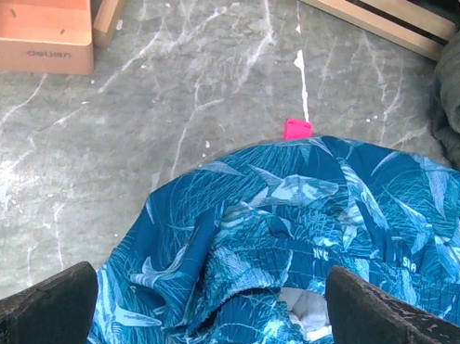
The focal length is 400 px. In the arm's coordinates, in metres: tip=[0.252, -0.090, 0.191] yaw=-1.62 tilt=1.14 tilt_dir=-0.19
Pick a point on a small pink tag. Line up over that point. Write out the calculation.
Small pink tag: pixel (297, 129)
Where the gripper would land: (171, 289)
Error right in the picture ~ 0.123 m
Error up in the picture ~ 0.158 m
Picture right, in the arm's axes = (cos(yaw), sin(yaw)) = (cos(-1.62), sin(-1.62)) = (-0.049, -0.999)
Picture up, in the arm's axes = (-sin(yaw), cos(yaw)) = (0.999, -0.049)
Move = error right * picture right + error up * picture up = 0.123 * (-0.049, -0.999) + 0.158 * (0.999, -0.049) = (0.152, -0.131) m
Goal = tip + move = (0.252, -0.090) + (0.152, -0.131) = (0.404, -0.221) m
Distance to move = sqrt(0.152**2 + (-0.131)**2) = 0.201 m
Lined up already (within 0.02 m)? 0.201 >= 0.02, so no
